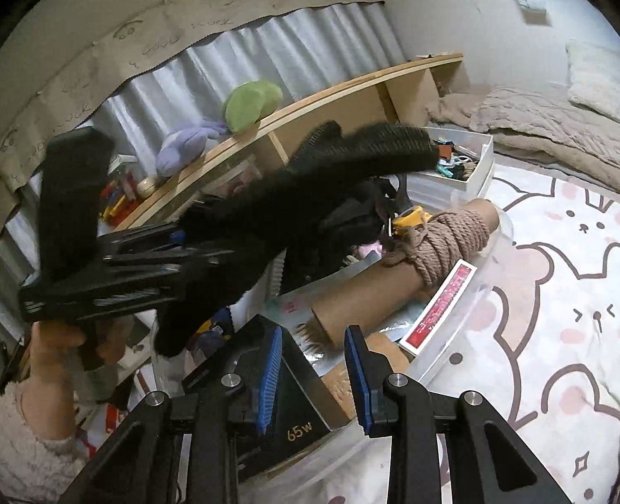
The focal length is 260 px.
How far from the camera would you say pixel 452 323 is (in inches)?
6.36

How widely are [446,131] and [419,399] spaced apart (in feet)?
2.414

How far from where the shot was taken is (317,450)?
0.417ft

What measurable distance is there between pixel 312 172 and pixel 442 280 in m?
0.136

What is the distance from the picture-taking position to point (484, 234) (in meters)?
0.195

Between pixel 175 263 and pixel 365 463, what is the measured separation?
12.34 inches

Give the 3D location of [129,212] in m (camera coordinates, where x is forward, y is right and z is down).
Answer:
(0.463, -0.403, -0.095)

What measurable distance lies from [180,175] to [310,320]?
1.460ft

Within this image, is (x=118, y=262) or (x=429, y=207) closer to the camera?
(x=118, y=262)

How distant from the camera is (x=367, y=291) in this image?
0.636ft

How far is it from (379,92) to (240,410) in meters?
1.197

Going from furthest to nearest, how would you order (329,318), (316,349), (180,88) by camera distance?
1. (180,88)
2. (316,349)
3. (329,318)

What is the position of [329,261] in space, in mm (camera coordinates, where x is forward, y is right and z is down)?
(294, 22, 11)

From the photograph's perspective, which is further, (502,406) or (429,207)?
(429,207)

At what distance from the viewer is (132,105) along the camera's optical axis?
1.873 ft

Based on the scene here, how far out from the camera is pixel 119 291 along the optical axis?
0.098m

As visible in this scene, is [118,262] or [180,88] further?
[180,88]

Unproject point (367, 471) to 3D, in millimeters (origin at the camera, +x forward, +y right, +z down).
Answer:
(223, 70, 269)

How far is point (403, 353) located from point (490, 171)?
23.10 inches

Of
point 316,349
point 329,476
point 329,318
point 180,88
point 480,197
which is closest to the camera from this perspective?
point 329,318

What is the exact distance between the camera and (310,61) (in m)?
0.808

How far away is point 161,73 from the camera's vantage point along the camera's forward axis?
1.937 ft

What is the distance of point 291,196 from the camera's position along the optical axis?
5.48 inches
